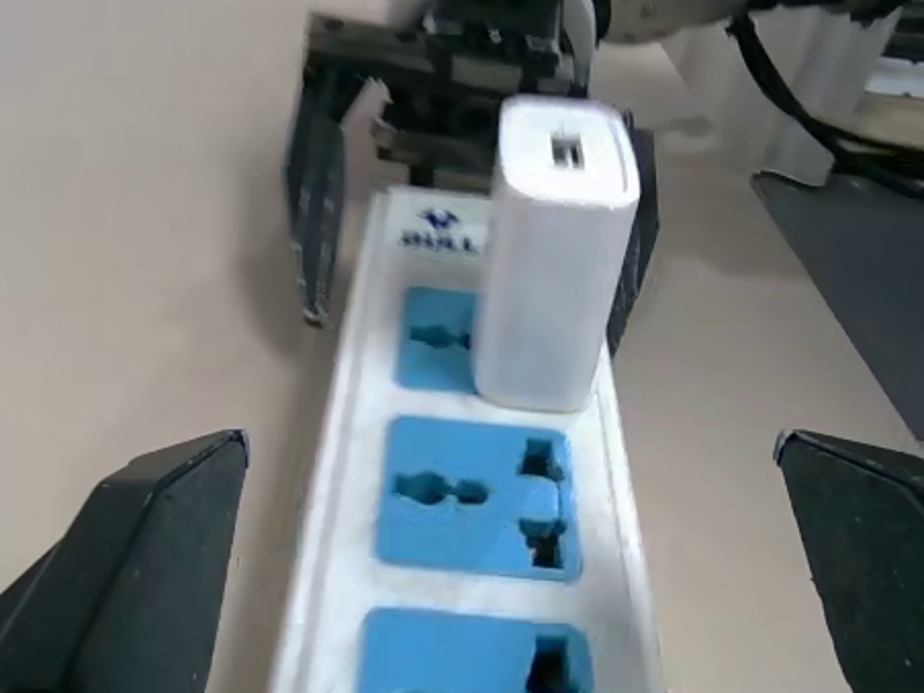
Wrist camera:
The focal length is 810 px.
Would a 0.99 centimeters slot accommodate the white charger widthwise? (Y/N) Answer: N.
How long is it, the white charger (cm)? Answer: Roughly 5.8 centimeters.
